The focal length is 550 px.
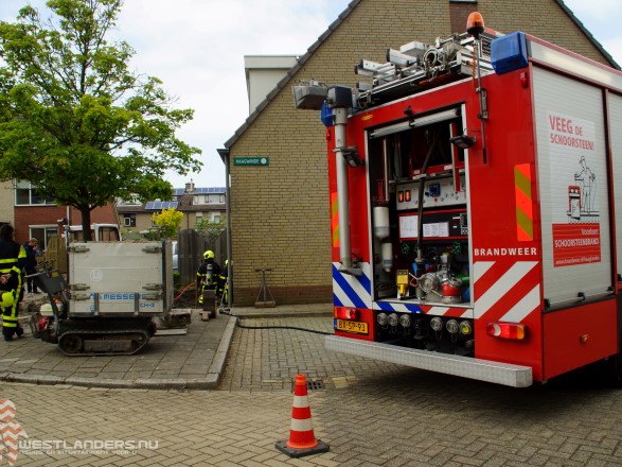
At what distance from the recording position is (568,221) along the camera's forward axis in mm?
4926

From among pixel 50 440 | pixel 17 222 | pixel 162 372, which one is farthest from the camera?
pixel 17 222

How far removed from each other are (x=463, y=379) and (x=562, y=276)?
2.28 metres

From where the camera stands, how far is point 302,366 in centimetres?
755

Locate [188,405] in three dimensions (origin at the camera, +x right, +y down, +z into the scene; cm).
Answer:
(-129, 181, 576)

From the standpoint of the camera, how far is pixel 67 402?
5.78m

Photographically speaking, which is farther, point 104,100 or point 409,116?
point 104,100

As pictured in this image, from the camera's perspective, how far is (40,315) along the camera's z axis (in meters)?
8.18

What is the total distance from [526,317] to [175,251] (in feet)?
58.5

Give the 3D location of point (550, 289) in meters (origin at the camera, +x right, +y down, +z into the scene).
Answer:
(2.03, 0.47, 4.67)

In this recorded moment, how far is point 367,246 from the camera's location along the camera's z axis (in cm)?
611

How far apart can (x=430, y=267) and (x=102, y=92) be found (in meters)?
9.97

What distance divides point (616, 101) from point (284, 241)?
341 inches

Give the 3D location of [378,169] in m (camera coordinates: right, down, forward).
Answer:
(0.77, -0.73, 6.25)

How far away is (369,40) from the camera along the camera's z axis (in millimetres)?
13807

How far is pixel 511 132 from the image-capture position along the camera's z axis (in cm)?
476

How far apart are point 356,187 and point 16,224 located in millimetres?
31300

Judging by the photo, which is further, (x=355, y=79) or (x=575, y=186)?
(x=355, y=79)

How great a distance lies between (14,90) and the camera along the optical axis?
1109 centimetres

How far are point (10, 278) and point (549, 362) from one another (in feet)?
25.7

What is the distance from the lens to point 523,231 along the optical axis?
15.3ft

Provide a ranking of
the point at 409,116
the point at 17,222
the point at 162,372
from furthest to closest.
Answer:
the point at 17,222 > the point at 162,372 > the point at 409,116

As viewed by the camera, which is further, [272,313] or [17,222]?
[17,222]
